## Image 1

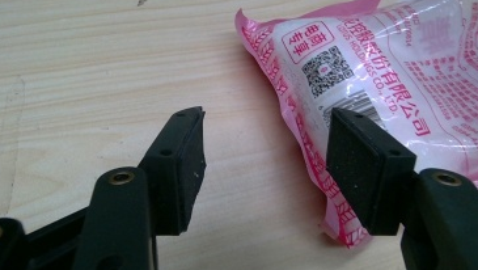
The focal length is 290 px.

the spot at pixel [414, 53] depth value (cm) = 13.5
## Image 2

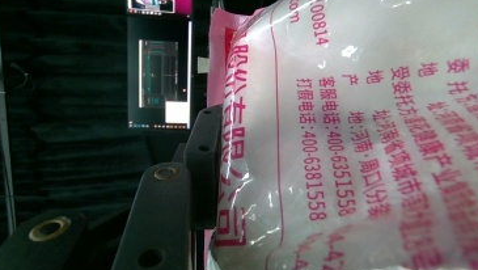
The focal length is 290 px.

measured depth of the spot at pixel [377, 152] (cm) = 9.0
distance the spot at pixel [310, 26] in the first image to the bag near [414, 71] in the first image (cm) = 5.7
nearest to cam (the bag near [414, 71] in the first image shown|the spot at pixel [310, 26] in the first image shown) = bag near [414, 71] in the first image shown
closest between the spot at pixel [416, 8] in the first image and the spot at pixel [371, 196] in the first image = spot at pixel [371, 196] in the first image
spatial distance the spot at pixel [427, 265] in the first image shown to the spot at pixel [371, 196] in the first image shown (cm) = 2.1
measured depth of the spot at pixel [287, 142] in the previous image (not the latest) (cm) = 16.1
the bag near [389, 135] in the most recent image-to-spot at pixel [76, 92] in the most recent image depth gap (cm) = 209.3
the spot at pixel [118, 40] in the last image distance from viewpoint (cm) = 214.5
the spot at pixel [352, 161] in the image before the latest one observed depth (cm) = 8.7
